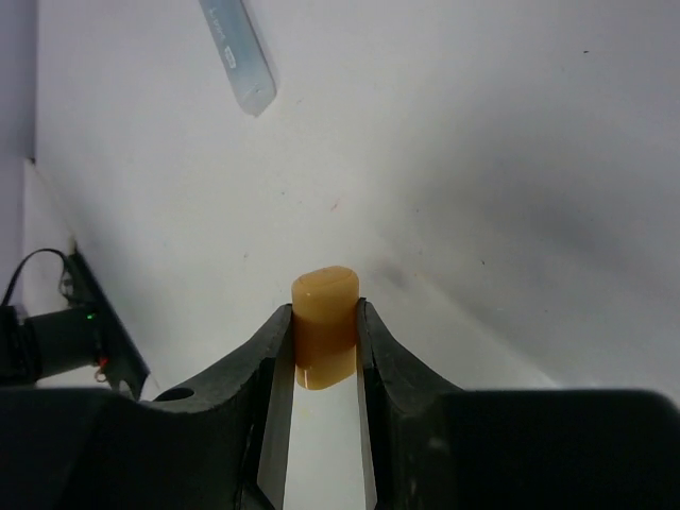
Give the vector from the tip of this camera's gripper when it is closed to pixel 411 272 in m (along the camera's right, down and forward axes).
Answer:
(0.034, -0.013, 0.028)

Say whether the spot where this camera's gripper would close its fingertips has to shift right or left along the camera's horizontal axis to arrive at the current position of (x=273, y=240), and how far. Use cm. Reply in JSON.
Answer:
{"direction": "left", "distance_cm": 3.3}

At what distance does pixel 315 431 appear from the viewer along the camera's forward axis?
0.235 metres

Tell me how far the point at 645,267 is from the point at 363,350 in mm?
87

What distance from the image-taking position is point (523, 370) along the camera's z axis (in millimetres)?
151

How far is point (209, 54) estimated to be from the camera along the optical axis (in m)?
0.249

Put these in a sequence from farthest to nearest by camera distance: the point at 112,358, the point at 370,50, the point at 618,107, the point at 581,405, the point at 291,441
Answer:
the point at 112,358, the point at 291,441, the point at 370,50, the point at 618,107, the point at 581,405

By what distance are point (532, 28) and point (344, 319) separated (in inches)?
4.39

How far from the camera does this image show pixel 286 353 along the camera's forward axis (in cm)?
12.9

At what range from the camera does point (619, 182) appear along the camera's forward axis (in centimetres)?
12.4

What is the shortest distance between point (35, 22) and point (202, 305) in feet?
1.413

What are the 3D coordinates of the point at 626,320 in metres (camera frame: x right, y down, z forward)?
(0.087, 0.019, 0.128)

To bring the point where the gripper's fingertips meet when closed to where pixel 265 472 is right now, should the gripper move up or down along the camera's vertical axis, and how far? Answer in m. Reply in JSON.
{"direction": "down", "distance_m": 0.030}

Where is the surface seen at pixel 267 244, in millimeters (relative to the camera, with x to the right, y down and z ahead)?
(-42, -7, 239)

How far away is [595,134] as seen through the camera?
12.6cm

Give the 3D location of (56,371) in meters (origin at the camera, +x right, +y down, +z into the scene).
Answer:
(-0.272, 0.108, 0.397)

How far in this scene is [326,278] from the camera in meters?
0.139

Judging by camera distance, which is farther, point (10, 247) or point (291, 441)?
point (10, 247)

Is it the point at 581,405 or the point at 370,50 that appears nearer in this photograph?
the point at 581,405

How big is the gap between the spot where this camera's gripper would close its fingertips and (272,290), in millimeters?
99

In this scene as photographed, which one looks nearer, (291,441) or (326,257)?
(326,257)

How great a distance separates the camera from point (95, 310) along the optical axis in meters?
0.425

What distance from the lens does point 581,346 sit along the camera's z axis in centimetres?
13.7

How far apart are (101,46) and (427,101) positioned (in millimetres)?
325

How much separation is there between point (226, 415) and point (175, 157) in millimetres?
265

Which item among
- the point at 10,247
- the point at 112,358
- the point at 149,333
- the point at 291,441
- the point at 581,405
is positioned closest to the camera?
the point at 581,405

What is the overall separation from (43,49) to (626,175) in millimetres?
563
